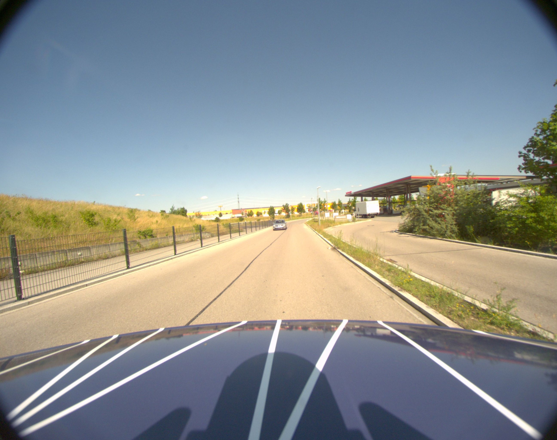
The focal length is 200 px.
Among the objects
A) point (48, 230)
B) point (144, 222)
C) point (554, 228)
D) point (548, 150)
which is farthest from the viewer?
point (144, 222)

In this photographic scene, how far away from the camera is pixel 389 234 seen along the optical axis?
1359cm

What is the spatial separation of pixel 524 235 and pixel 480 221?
9.95 feet

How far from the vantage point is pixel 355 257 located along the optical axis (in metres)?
7.00

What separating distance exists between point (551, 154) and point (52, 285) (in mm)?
15776

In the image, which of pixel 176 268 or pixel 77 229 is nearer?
pixel 176 268

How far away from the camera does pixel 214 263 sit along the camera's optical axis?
25.6ft

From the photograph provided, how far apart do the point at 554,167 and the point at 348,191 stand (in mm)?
54443

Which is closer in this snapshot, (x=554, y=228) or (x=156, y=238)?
(x=554, y=228)

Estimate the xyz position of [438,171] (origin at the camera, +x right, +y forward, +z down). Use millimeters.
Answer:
(8872, 10905, -2818)

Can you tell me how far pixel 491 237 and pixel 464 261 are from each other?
14.2 feet

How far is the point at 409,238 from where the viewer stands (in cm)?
1108

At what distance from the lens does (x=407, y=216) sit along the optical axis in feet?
46.7

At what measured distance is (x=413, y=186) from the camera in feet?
133

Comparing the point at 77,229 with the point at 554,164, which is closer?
the point at 554,164

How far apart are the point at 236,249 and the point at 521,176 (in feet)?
40.2

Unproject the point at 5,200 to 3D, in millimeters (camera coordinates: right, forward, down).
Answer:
(-22103, 15771, -1706)

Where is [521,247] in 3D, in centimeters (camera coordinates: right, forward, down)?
(807, 652, 84)

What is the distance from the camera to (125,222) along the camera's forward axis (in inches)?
798

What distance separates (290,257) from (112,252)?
403 inches

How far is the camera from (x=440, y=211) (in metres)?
11.4

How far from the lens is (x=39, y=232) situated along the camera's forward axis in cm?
1233

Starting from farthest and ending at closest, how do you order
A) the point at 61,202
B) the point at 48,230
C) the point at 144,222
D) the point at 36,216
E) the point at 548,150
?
the point at 61,202
the point at 144,222
the point at 36,216
the point at 48,230
the point at 548,150
